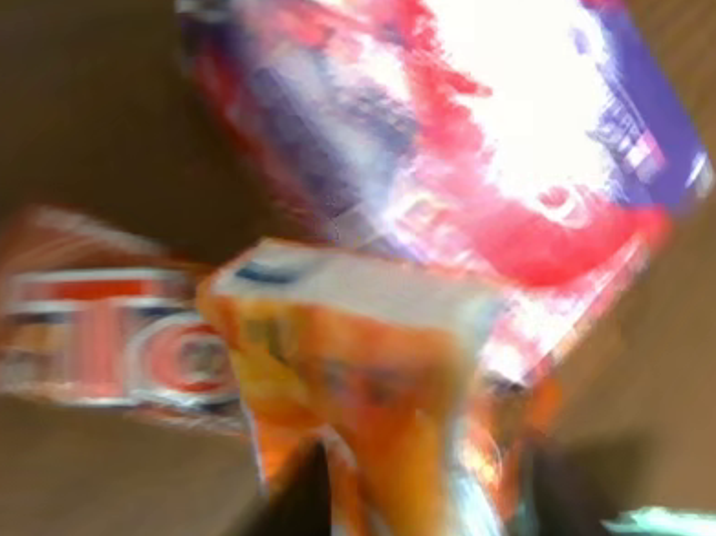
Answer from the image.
Question: The spot at pixel column 158, row 68 to the red bar wrapper at column 86, row 335, how far?
a: 2 centimetres
b: 1 centimetre
c: 4 centimetres
d: 8 centimetres
Answer: d: 8 centimetres

Question: Tell me how far it is between the spot at pixel column 715, row 370 and the spot at pixel column 224, row 412.
a: 23 centimetres
b: 13 centimetres
Answer: a: 23 centimetres

Question: Identify the one closer to the camera: the spot at pixel column 158, row 68 or the red bar wrapper at column 86, row 335.
a: the red bar wrapper at column 86, row 335
b: the spot at pixel column 158, row 68
Answer: a: the red bar wrapper at column 86, row 335

Question: From this vantage point, how far off is the spot at pixel column 508, row 110?
a: 15 centimetres
b: 23 centimetres
Answer: a: 15 centimetres

Question: Find which of the spot at pixel column 643, row 218 and the spot at pixel column 456, row 72 lies farther from the camera.
a: the spot at pixel column 643, row 218
b: the spot at pixel column 456, row 72
Answer: a: the spot at pixel column 643, row 218

